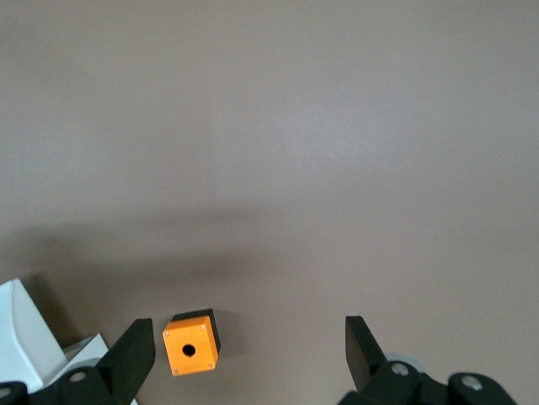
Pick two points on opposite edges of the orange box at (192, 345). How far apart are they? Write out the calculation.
Physical span ≈ 9.5 cm
Edges: (186, 313), (197, 371)
Apparent span = √((197 - 186)² + (371 - 313)²) = 59 px
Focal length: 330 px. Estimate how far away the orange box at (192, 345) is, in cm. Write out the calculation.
Distance from the camera = focal length · physical span / apparent span = 330 · 9.5 / 59 = 53.1 cm
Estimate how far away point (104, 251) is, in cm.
57.2
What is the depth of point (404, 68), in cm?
52.9
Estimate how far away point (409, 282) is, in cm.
57.2
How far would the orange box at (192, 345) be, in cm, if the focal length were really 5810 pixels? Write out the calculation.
Distance from the camera = focal length · physical span / apparent span = 5810 · 9.5 / 59 = 935.5 cm
